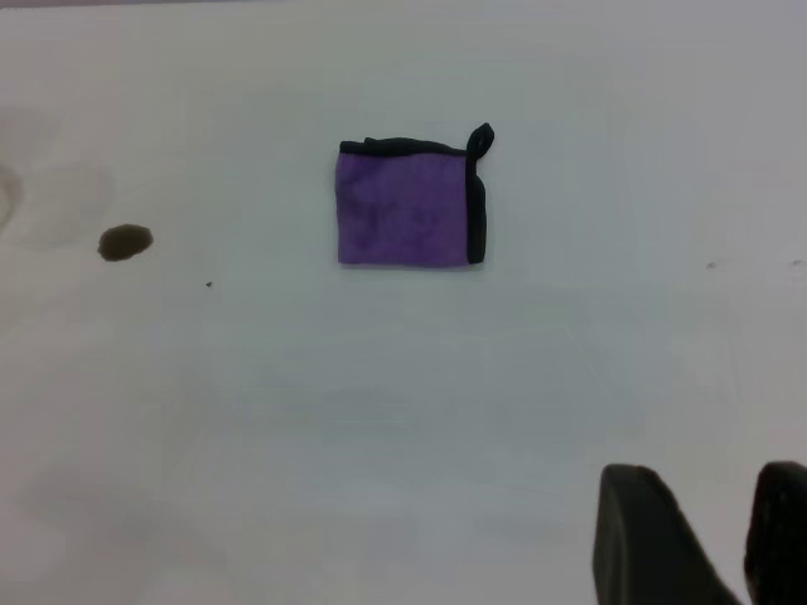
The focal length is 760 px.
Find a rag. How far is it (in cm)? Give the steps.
Pixel: (407, 204)
Endpoints: (336, 195), (486, 195)
Size in pixels = 486 - 336 = 150 px
True size ≈ 11.9 cm
Depth = focal length · true size / size in pixels = 760 · 11.9 / 150 = 60.3 cm
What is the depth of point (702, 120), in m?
0.64
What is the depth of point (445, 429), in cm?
50.9
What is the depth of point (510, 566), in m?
0.46
